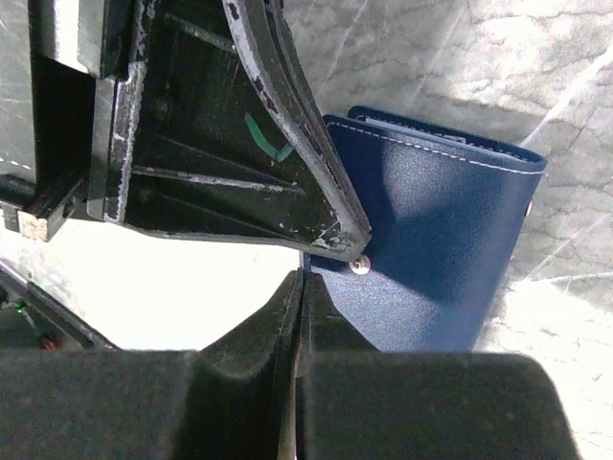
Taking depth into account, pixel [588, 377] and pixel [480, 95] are 111 millimeters apart.
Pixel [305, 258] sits 166 millimeters from the camera.
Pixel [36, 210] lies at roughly 99 millimeters from the camera.
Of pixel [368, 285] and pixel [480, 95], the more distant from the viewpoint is pixel [368, 285].
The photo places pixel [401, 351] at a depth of 169 millimeters.
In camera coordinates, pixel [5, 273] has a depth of 485 millimeters.
